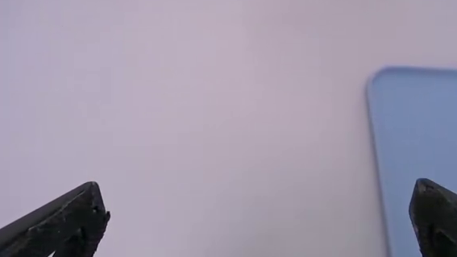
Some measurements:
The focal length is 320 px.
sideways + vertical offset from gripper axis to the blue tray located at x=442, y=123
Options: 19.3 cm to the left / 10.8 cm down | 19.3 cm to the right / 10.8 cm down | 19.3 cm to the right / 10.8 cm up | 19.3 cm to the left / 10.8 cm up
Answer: 19.3 cm to the right / 10.8 cm down
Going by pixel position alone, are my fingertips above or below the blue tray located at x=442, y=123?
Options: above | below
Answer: below
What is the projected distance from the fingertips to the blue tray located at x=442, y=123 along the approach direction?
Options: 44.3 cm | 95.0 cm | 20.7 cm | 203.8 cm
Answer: 20.7 cm
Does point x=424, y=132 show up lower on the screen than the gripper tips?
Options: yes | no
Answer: no
